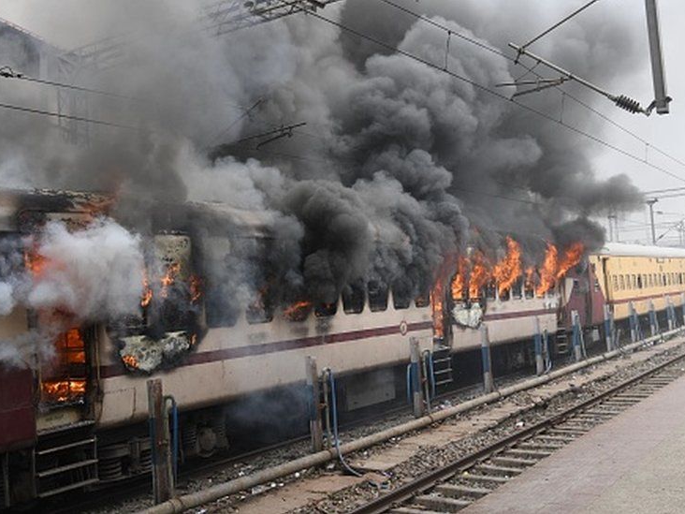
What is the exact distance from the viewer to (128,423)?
780 cm

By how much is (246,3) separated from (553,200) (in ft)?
37.8

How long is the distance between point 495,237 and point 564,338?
18.2 ft

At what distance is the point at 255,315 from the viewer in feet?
31.1

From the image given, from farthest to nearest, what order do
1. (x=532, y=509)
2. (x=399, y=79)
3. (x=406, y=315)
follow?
(x=399, y=79) > (x=406, y=315) > (x=532, y=509)

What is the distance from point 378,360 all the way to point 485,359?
250 centimetres

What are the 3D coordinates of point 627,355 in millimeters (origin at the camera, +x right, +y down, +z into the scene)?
(7989, 2754, 19644)

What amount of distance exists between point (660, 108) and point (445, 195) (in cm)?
684

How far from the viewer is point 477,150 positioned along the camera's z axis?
18.6 m

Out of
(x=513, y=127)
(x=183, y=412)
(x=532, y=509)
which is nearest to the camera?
(x=532, y=509)

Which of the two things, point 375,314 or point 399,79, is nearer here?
point 375,314

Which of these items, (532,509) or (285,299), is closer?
(532,509)

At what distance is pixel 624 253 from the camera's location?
24.7m

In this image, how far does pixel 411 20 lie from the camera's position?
63.1 ft

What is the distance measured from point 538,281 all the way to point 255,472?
10.7 meters

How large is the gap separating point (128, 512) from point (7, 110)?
10715 mm

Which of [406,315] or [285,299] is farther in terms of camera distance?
[406,315]

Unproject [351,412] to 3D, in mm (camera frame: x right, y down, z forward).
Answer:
(166, 2838, 12946)

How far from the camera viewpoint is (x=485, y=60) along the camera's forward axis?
18014 mm

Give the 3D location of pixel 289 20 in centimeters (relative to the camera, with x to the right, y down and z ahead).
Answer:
(-130, -583, 1750)

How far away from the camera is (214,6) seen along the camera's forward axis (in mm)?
13597

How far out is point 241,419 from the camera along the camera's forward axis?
10122 mm

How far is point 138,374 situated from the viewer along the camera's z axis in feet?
25.8
